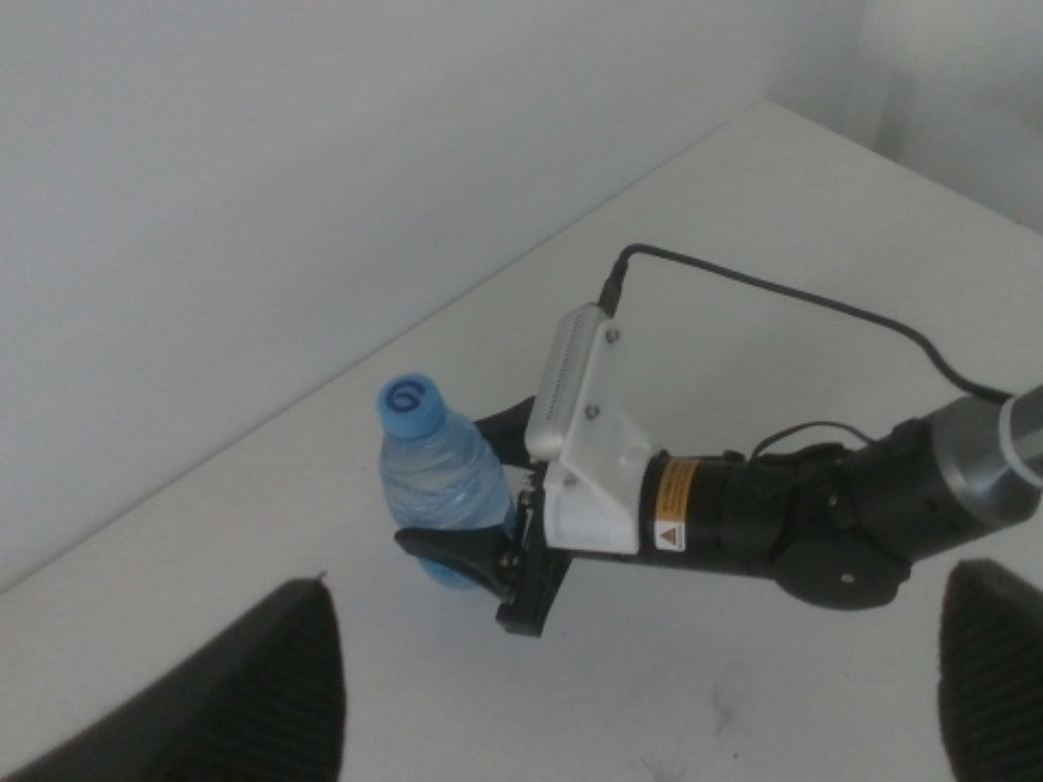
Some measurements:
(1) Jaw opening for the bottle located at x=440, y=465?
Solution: about 0.056 meters
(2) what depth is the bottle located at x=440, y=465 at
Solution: about 0.492 meters
